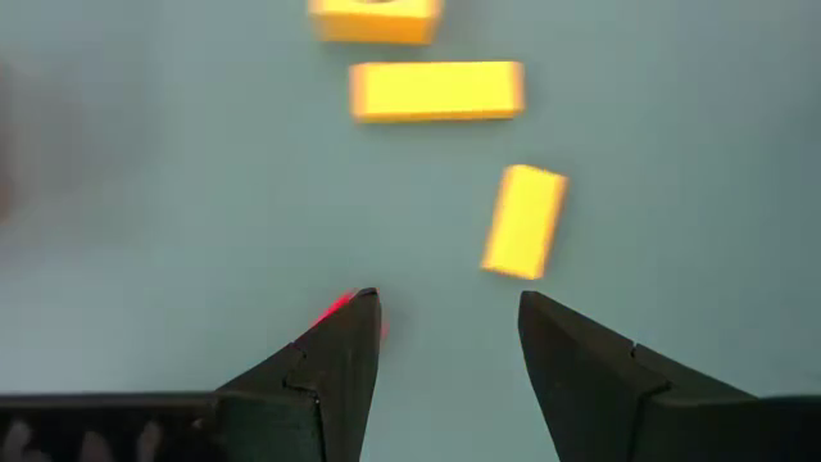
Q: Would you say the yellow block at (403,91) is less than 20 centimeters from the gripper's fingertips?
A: yep
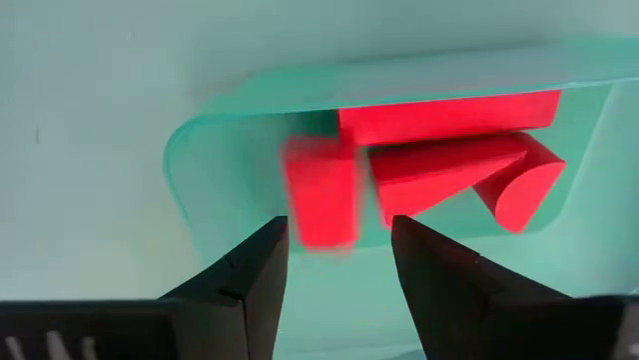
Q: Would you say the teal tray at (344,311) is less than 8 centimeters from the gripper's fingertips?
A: nope
